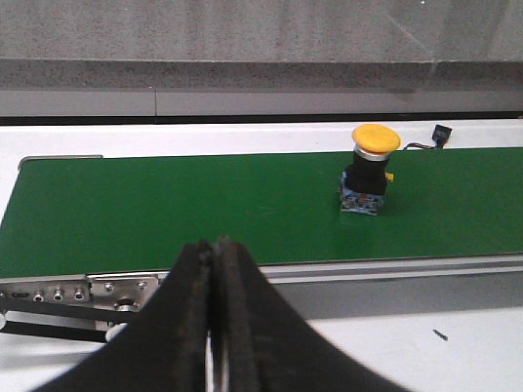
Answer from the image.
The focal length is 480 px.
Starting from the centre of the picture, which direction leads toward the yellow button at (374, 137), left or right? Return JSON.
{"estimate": "right"}
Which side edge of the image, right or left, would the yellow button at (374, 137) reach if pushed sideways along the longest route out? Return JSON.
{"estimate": "left"}
